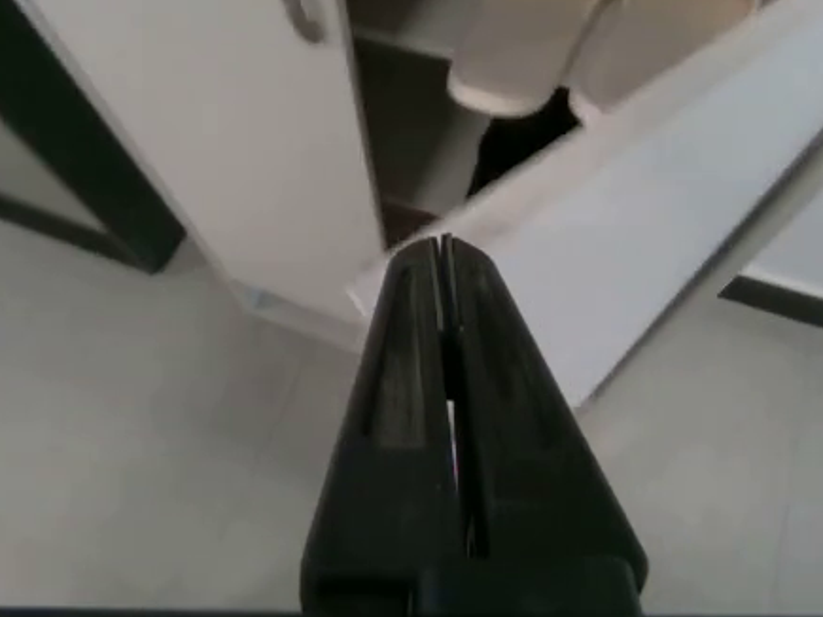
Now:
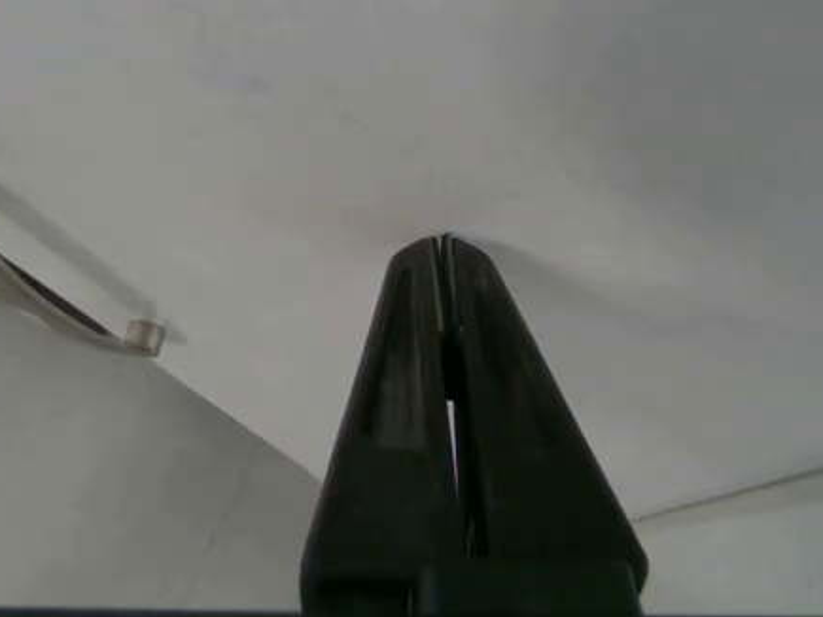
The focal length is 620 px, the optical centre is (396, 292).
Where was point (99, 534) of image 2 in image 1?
[166, 439]
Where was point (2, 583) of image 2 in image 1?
[84, 481]
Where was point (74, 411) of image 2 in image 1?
[138, 338]
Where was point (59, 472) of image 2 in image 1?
[127, 389]
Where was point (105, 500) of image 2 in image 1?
[170, 411]
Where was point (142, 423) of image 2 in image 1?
[200, 346]
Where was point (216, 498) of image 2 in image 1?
[269, 407]
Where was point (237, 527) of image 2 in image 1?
[289, 429]
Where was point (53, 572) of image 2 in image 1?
[128, 471]
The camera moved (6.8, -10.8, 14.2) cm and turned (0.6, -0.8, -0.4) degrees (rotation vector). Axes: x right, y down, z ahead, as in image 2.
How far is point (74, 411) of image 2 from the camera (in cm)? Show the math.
Match in image 1: (138, 338)
Lens distortion: small
Corrected for the turn = (138, 338) rotated by (-0.6, 0.8, 0.4) degrees = (148, 342)
Disparity in x = 148 - 74 = 74 px
Pixels from centre = 148 - 396 = -248 px
Depth = (focal length * move right - pixels from centre * move ahead) / disparity = (620 * 6.8 - (-248) * 14.2) / 74 = (4216 - (-3521.6)) / 74 = 7737.6 / 74 = 104.6 cm
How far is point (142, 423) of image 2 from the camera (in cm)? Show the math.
Match in image 1: (200, 346)
Lens distortion: small
Corrected for the turn = (200, 346) rotated by (-0.6, 0.8, 0.4) degrees = (209, 351)
Disparity in y = 351 - 423 = -72 px
Pixels from centre = 351 - 292 = 59 px
Depth = (focal length * move down - pixels from centre * move ahead) / disparity = (620 * (-10.8) - 59 * 14.2) / (-72) = (-6696 - 837.8) / (-72) = -7533.8 / (-72) = 104.6 cm
